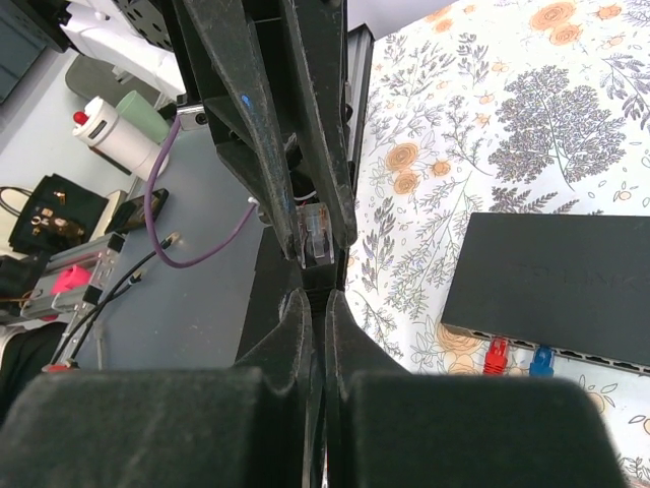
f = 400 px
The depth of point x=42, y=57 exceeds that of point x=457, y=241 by 1.7 m.
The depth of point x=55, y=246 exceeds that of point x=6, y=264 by 0.9 m.
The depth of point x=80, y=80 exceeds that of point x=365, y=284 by 1.7 m.
